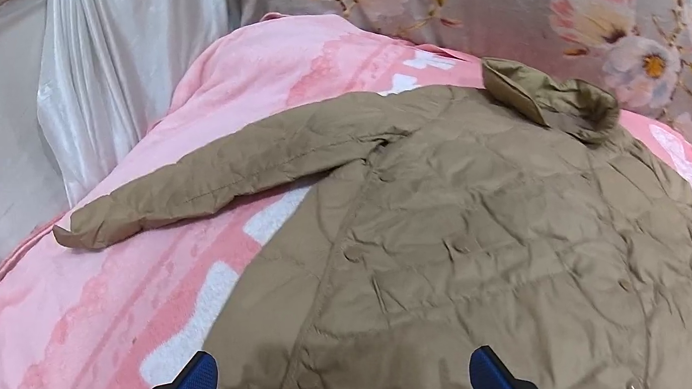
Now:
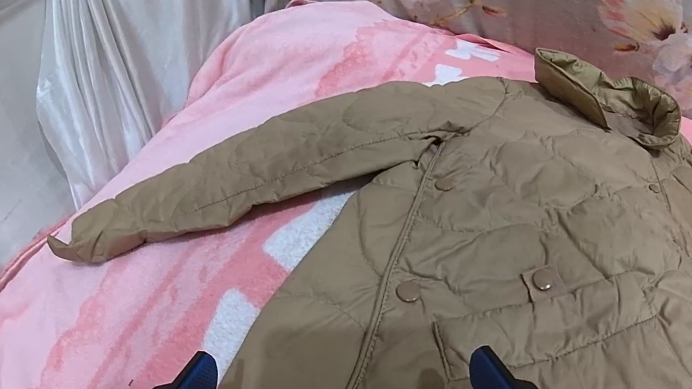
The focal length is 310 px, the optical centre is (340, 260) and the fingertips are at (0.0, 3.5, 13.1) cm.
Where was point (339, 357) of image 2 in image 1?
[302, 297]
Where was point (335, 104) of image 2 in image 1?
[302, 113]
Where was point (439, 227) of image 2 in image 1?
[379, 207]
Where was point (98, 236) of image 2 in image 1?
[101, 224]
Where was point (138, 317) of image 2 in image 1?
[139, 289]
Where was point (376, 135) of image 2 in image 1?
[334, 138]
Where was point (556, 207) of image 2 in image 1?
[480, 190]
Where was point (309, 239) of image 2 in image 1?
[279, 221]
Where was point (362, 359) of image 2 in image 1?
[318, 299]
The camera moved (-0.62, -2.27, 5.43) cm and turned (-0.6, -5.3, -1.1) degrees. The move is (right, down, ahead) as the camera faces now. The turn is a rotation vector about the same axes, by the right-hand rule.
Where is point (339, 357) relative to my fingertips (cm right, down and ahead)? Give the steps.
Match in image 1: (302, 297)
Lens distortion: small
Without the rotation = (302, 297) rotated by (0.6, 5.3, 1.1) degrees = (330, 293)
Shift in y = 293 - 357 = -64 px
Pixels from centre = 293 - 260 = 33 px
Depth = (focal length × move down - pixels from centre × move ahead) / shift = (310 × (-2.27) - 33 × 5.43) / (-64) = (-703.7 - 179.19) / (-64) = -882.89 / (-64) = 13.8 cm
Right of the camera ≈ 0.0 cm
Down from the camera ≈ 4.5 cm
From the fingertips = (right, down, depth) - fingertips = (0.0, 4.5, 13.8) - (0.0, 3.5, 13.1) = (0.0, 1.0, 0.7) cm
Between the fingers? maybe
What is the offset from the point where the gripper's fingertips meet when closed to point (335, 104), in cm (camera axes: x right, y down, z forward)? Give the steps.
Match in image 1: (302, 113)
Lens distortion: too large to triangulate
Estimated depth ≈ 27.3 cm
Right of the camera ≈ -0.5 cm
Down from the camera ≈ -15.0 cm
From the fingertips = (right, down, depth) - fingertips = (-0.5, -15.0, 27.3) - (0.0, 3.5, 13.1) = (-0.5, -18.5, 14.2) cm
Between the fingers? no
